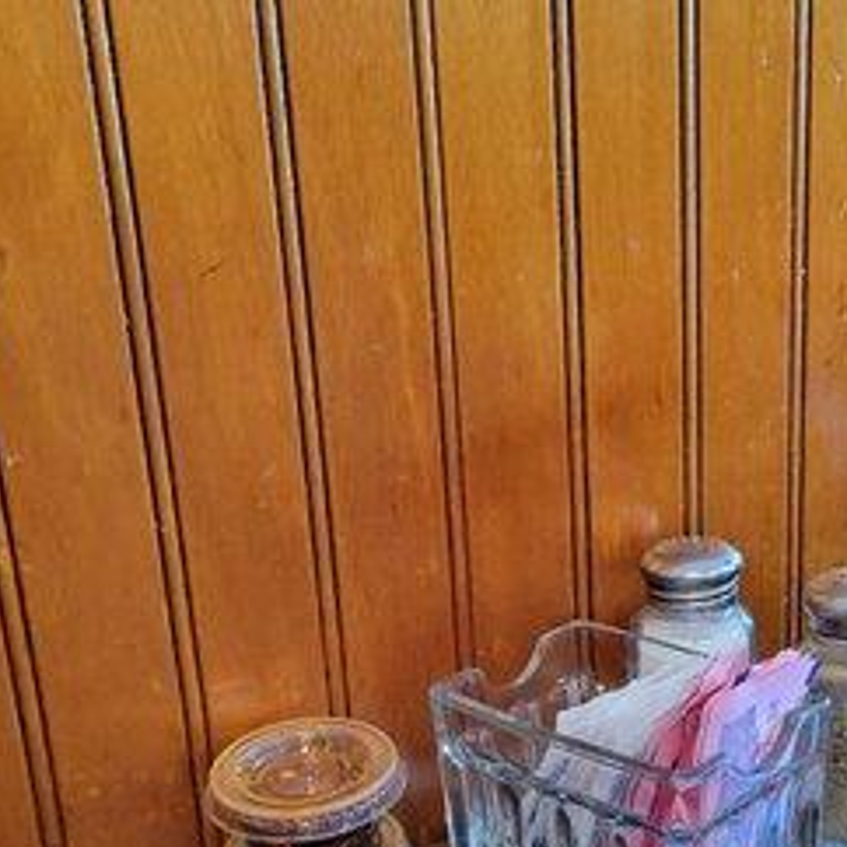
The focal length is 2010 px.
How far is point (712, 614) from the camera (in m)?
0.557
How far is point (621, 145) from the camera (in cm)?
53.7
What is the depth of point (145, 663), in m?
0.510
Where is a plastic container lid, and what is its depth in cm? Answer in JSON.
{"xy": [302, 782], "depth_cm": 51.7}
